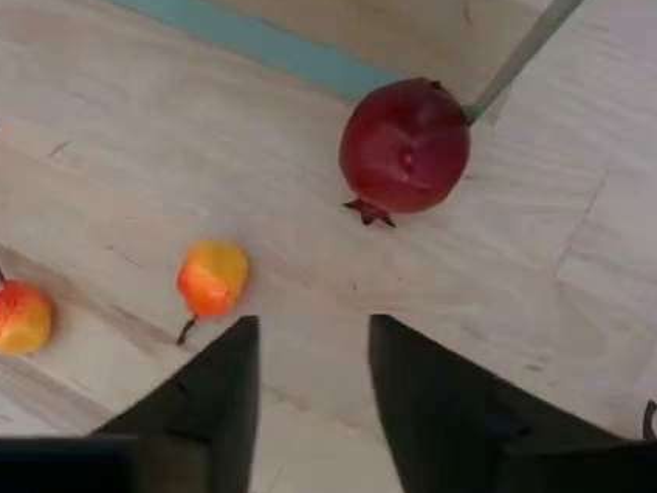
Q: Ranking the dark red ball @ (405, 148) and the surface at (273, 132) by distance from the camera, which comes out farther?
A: surface at (273, 132)
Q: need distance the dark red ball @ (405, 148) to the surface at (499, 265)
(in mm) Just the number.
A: 73
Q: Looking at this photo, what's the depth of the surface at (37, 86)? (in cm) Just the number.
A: 22.5
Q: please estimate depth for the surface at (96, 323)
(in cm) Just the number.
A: 22.5
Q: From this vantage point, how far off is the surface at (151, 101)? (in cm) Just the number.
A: 22.2
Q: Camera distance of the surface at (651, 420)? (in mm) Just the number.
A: 210
